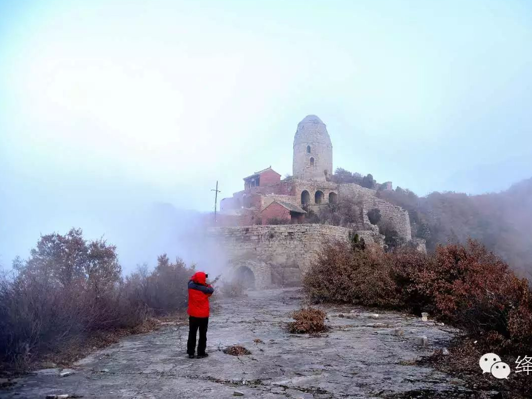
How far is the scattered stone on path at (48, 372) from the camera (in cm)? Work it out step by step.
Endpoints: (33, 372), (59, 371)
True span ≈ 32.9 cm
Span in pixels = sqrt((59 - 33)^2 + (372 - 371)^2) = 26 px
Focal length ≈ 370 px
Distance = focal length * true span / span in pixels = 370 * 32.9 / 26 = 468.2 cm
